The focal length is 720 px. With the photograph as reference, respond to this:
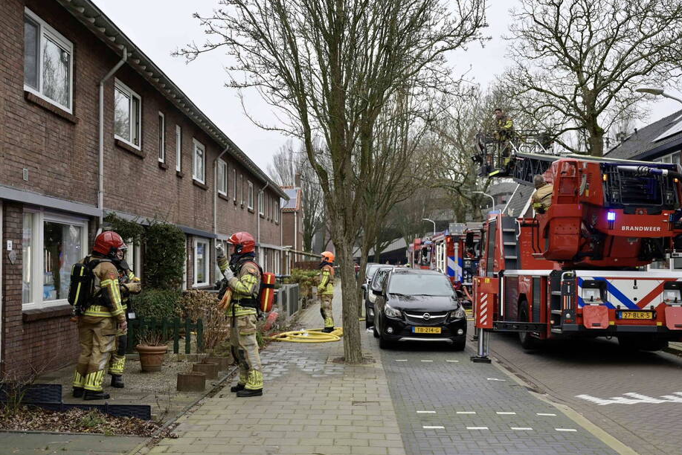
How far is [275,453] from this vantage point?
582 centimetres

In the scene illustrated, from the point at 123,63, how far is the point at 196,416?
6.69 m

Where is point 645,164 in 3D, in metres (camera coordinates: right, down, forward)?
(4.88, -1.01, 11.49)

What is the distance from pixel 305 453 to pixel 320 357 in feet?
21.5

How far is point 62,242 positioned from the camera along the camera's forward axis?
417 inches

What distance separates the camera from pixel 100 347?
769 cm

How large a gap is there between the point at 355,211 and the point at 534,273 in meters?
3.32

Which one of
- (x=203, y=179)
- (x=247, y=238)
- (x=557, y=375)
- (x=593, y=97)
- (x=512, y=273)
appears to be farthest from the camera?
(x=593, y=97)

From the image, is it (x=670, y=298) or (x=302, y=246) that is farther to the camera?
(x=302, y=246)

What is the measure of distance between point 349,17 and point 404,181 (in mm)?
14439

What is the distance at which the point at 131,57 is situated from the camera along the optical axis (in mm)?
12247

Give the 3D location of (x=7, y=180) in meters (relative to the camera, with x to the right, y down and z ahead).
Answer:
(-3.95, -0.56, 8.52)

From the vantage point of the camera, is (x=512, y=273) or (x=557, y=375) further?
(x=512, y=273)

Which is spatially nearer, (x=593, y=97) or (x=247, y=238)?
(x=247, y=238)

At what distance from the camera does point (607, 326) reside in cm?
1110

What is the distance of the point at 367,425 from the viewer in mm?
6895

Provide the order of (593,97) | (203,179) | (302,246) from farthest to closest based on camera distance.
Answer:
(302,246), (593,97), (203,179)

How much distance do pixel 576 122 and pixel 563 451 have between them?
71.9ft

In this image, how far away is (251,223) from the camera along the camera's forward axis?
28.4m

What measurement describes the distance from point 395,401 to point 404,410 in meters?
0.52

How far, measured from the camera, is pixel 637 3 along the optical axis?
2135 centimetres

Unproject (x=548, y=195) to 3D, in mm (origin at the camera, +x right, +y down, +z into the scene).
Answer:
(3446, -525, 11899)

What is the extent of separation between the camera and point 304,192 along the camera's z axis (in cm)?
6522
